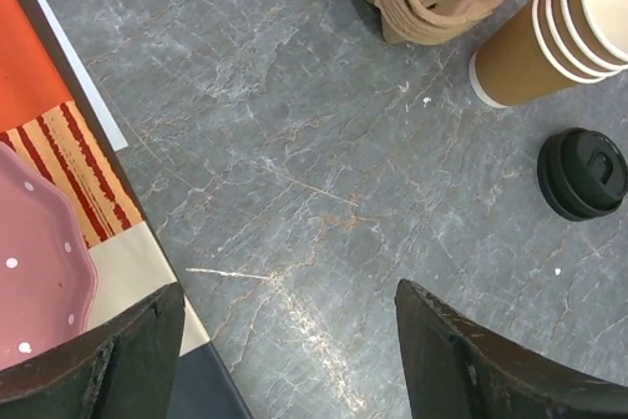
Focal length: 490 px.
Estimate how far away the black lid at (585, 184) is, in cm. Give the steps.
Real size ≈ 8.6 cm
Edge pixels: (568, 130), (597, 218)
Apparent size = √((597 - 568)² + (218 - 130)²) = 93 px
Depth = focal length · real size / apparent size = 490 · 8.6 / 93 = 45.3 cm
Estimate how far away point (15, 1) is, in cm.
31.7
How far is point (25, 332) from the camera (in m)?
0.294
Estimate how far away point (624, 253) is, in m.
0.491
